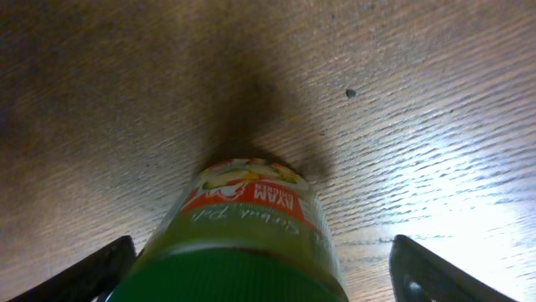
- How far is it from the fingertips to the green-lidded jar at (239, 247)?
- 0.035 m
